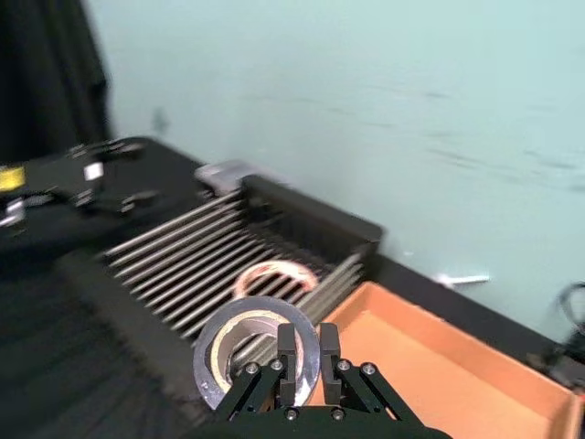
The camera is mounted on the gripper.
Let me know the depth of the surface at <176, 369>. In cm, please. I'd say 24.6 centimetres.
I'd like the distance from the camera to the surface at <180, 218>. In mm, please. Its depth is about 427 millimetres.
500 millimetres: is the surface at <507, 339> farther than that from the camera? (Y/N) N.
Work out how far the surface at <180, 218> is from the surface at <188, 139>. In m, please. It's about 0.416 metres.
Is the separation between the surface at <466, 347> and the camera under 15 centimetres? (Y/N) N.
